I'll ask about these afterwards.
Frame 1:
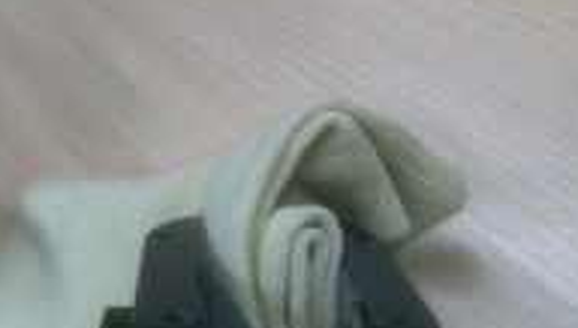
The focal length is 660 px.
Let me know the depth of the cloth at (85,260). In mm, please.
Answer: 101 millimetres.
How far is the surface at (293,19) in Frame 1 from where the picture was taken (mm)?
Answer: 161 millimetres.
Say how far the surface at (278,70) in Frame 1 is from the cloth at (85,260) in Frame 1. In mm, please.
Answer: 71 millimetres.
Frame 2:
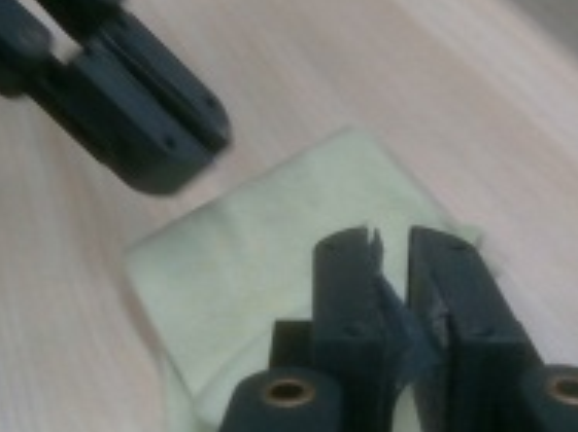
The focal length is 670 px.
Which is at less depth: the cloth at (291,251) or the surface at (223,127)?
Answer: The surface at (223,127).
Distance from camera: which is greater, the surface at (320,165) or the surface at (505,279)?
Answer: The surface at (320,165).
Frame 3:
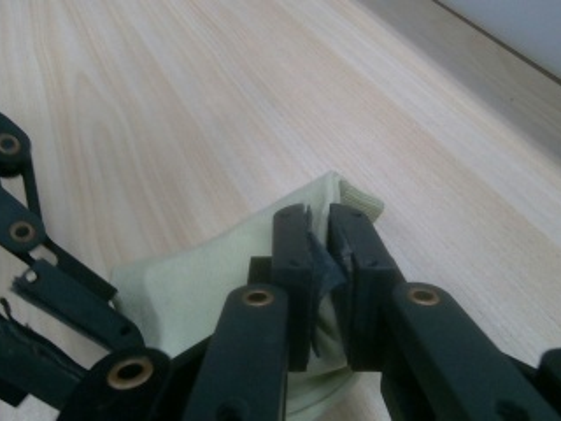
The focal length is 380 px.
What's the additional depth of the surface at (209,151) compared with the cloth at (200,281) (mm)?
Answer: 61 millimetres.
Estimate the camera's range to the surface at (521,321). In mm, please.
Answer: 117 millimetres.
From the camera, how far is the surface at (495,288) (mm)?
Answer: 124 millimetres.
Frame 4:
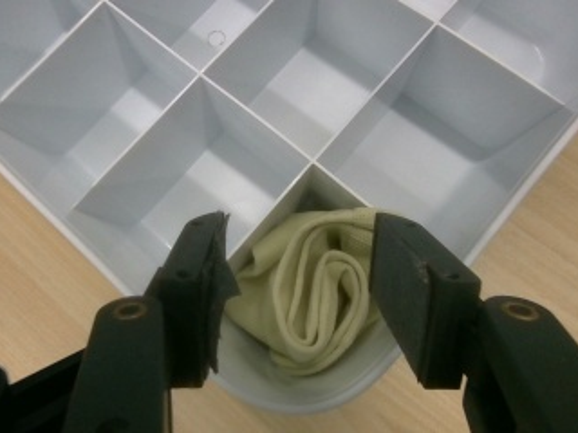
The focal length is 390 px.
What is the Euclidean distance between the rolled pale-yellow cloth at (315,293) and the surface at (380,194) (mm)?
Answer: 85 millimetres.
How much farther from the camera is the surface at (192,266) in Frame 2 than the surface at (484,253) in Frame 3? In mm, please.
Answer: 78 millimetres.
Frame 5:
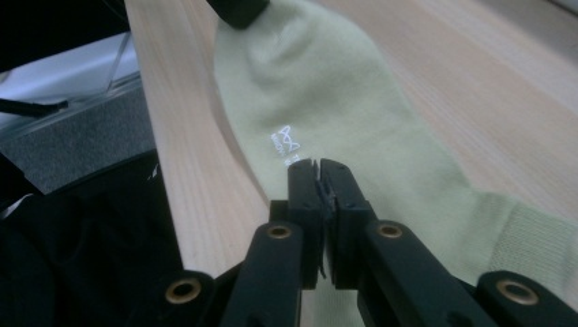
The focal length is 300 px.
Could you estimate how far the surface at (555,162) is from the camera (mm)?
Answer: 129 millimetres.
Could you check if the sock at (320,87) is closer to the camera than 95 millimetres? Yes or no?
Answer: No.
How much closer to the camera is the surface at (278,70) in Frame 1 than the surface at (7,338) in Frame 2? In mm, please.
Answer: 55 millimetres.
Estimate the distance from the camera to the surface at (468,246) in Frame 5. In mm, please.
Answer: 115 millimetres.
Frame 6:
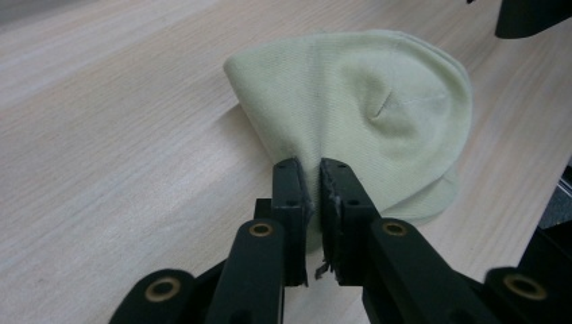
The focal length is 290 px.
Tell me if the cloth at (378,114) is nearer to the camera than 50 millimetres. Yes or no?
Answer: No.
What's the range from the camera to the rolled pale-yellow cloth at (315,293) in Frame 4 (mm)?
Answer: 142 millimetres.
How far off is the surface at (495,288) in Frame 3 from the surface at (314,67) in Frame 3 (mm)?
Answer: 132 millimetres.
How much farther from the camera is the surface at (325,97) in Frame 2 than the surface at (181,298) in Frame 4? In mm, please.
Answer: 174 millimetres.
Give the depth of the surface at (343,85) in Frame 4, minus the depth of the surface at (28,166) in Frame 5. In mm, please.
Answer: -823 millimetres.
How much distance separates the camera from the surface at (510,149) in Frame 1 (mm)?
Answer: 125 millimetres.
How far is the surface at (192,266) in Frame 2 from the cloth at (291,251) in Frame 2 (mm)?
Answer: 32 millimetres.
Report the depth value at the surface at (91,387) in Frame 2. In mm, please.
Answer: 192 millimetres.
